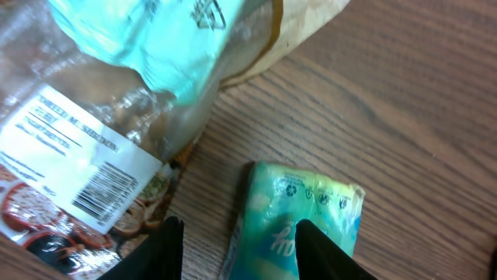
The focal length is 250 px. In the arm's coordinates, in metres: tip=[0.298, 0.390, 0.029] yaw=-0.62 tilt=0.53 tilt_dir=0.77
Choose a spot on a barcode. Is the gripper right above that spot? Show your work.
Barcode: at (101, 198)
Going straight down, the gripper lands at: (241, 219)
Gap right in the image ≈ -0.056 m
Gap up in the image ≈ 0.011 m
Image right, in the arm's axes = (cos(yaw), sin(yaw)) = (cos(-0.62), sin(-0.62)) = (0.814, -0.581)
Image up, in the arm's axes = (-sin(yaw), cos(yaw)) = (0.581, 0.814)
Move = gap right × image right + gap up × image up = -0.056 × (0.814, -0.581) + 0.011 × (0.581, 0.814) = (-0.039, 0.041) m
New position = tip + move = (0.298, 0.390) + (-0.039, 0.041) = (0.259, 0.431) m
Distance to move = √((-0.039)² + 0.041²) = 0.057 m
Lined up (within 0.02 m)? 0.057 ≥ 0.02, so no
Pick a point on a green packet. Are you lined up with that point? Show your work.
Green packet: at (293, 194)
Going straight down, the gripper lands at: (241, 219)
Gap right in the image ≈ 0.024 m
Gap up in the image ≈ 0.011 m
Image right, in the arm's axes = (cos(yaw), sin(yaw)) = (cos(-0.62), sin(-0.62)) = (0.814, -0.581)
Image up, in the arm's axes = (-sin(yaw), cos(yaw)) = (0.581, 0.814)
Move = gap right × image right + gap up × image up = 0.024 × (0.814, -0.581) + 0.011 × (0.581, 0.814) = (0.026, -0.005) m
New position = tip + move = (0.298, 0.390) + (0.026, -0.005) = (0.324, 0.385) m
Distance to move = √(0.026² + (-0.005)²) = 0.026 m
Lined up (within 0.02 m)? 0.026 ≥ 0.02, so no
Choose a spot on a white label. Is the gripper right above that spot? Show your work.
White label: at (73, 159)
Going straight down, the gripper lands at: (241, 219)
Gap right in the image ≈ -0.063 m
Gap up in the image ≈ 0.026 m
Image right, in the arm's axes = (cos(yaw), sin(yaw)) = (cos(-0.62), sin(-0.62)) = (0.814, -0.581)
Image up, in the arm's axes = (-sin(yaw), cos(yaw)) = (0.581, 0.814)
Move = gap right × image right + gap up × image up = -0.063 × (0.814, -0.581) + 0.026 × (0.581, 0.814) = (-0.036, 0.058) m
New position = tip + move = (0.298, 0.390) + (-0.036, 0.058) = (0.262, 0.448) m
Distance to move = √((-0.036)² + 0.058²) = 0.068 m
Lined up (within 0.02 m)? 0.068 ≥ 0.02, so no
